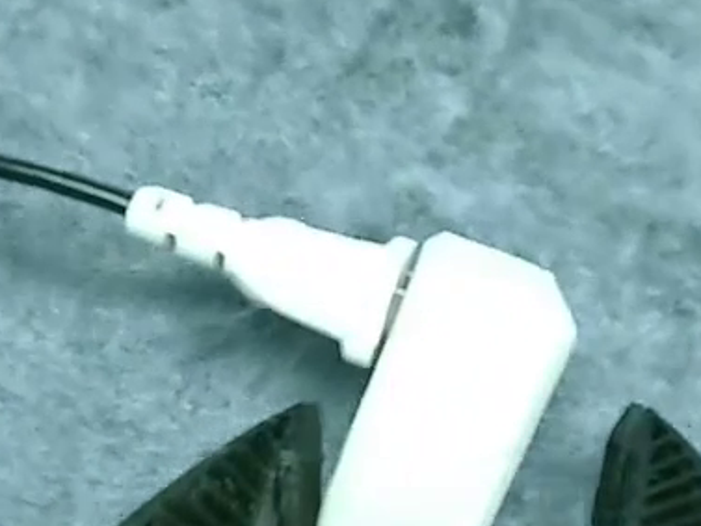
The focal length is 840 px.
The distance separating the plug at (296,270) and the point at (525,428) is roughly 43 millimetres.
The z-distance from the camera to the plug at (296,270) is 132 millimetres.
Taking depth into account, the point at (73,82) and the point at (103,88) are 6 millimetres apart.
